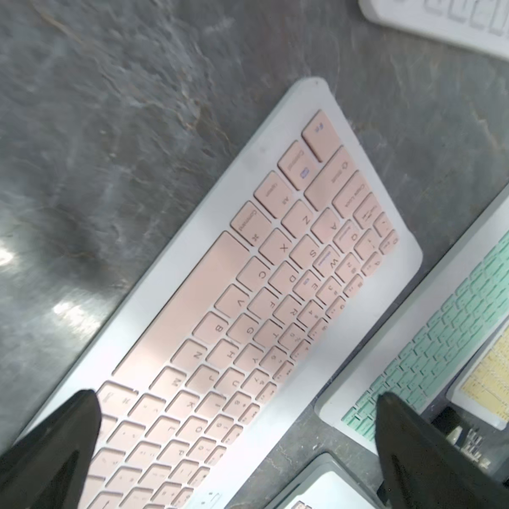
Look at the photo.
Which way and how far, on each of its three axes, should the hand travel to reach the pink-keyed keypad at (305,242) (centimeters)?
3.8 cm to the right, 2.2 cm up and 7.4 cm forward
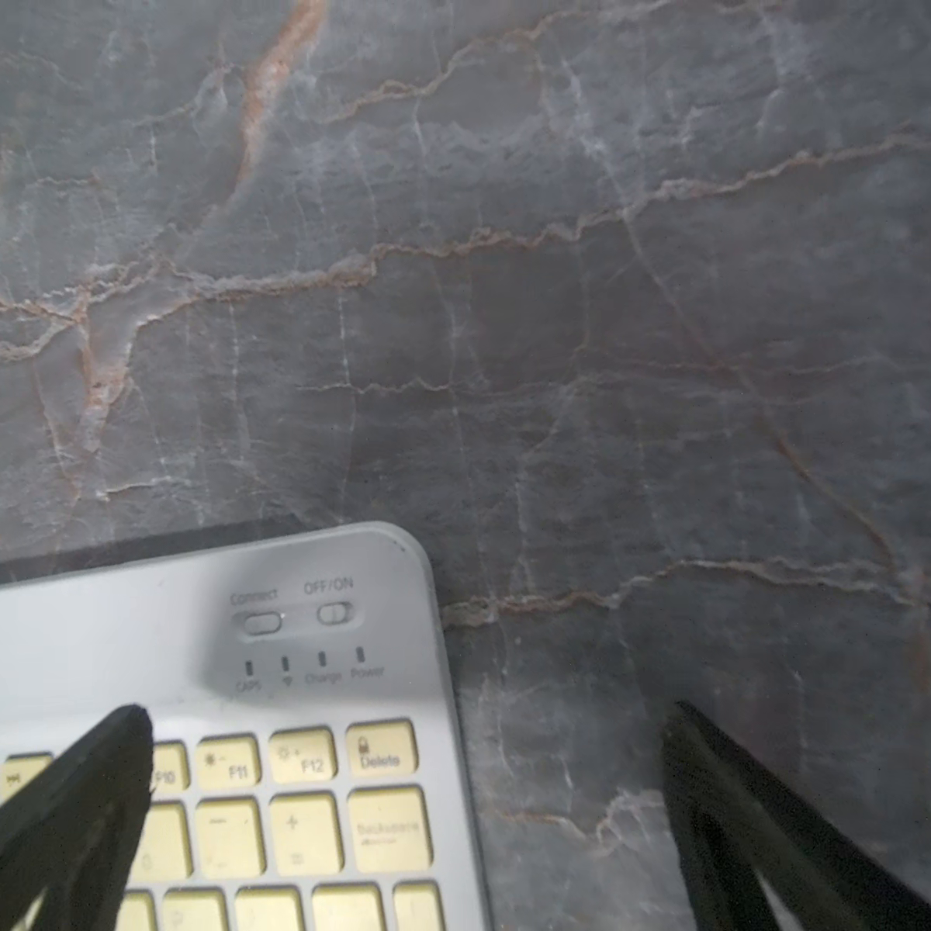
Which way and how far, on each of its three axes, should the hand travel to reach the yellow-keyed keypad at (232,855) (centimeters)?
3.7 cm to the left, 3.3 cm down and 0.0 cm forward
